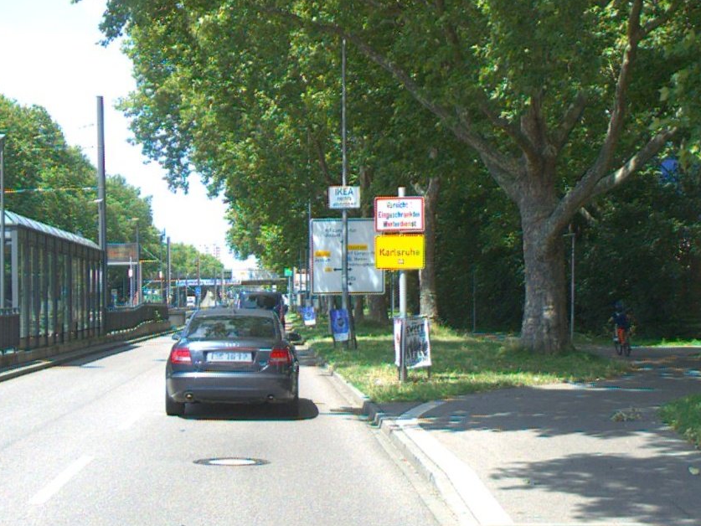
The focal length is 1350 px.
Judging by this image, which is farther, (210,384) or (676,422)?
(210,384)

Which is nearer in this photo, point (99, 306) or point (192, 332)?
point (192, 332)

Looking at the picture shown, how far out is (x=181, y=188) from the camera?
67777mm

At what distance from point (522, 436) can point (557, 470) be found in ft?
8.40

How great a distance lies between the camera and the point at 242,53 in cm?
5560

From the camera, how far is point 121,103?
6846 centimetres

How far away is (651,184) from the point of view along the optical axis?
58.2m

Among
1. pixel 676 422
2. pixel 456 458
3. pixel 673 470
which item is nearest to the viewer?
pixel 673 470

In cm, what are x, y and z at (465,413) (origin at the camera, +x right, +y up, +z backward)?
(150, -188, -1778)

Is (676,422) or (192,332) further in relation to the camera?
(192,332)

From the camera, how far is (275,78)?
5039cm

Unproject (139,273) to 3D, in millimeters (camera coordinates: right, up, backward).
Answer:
(-9803, -468, -62320)

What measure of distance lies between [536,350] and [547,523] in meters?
22.8

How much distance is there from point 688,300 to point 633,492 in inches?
1932

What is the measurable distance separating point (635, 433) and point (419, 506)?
183 inches

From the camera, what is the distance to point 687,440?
1411 cm

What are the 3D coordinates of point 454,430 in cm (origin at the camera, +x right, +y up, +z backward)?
(117, -182, -1542)

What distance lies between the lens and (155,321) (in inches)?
2612

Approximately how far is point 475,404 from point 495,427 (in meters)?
3.44

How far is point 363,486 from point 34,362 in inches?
789

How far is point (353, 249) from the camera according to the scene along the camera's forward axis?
59979mm

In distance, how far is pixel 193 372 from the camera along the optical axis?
1736 cm

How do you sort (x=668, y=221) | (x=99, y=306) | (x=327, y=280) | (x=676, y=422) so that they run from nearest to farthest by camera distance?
1. (x=676, y=422)
2. (x=99, y=306)
3. (x=668, y=221)
4. (x=327, y=280)
